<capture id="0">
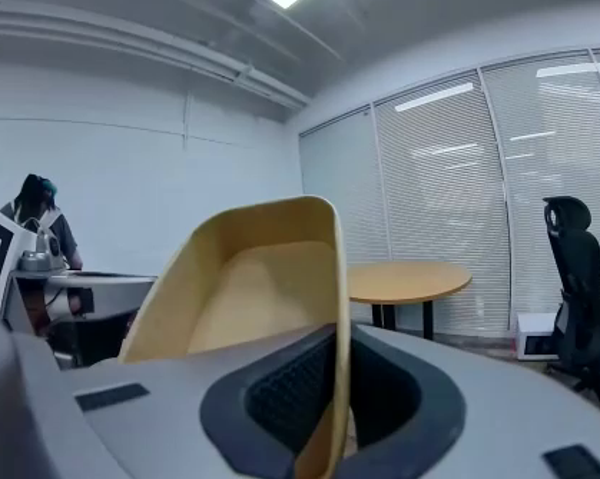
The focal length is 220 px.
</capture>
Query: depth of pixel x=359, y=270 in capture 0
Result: ~165 centimetres
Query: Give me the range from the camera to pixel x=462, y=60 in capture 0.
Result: ~122 centimetres
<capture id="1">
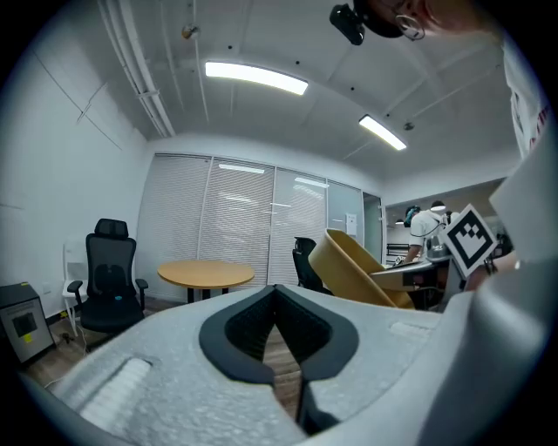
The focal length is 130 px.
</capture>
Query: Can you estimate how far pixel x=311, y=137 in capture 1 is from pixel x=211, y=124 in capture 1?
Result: ~215 centimetres
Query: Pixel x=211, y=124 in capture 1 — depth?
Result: ~201 centimetres
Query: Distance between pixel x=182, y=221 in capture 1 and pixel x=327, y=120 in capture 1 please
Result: ~344 centimetres
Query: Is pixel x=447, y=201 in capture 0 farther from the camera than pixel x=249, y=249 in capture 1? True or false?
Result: false
